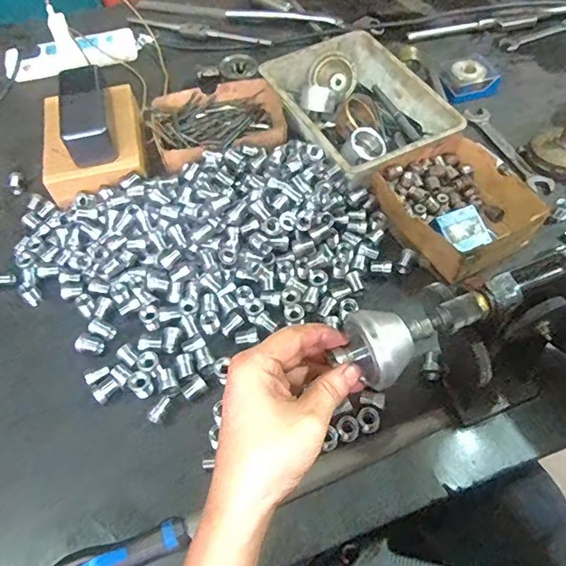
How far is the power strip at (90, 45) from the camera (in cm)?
79.0
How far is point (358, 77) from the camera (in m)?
0.623
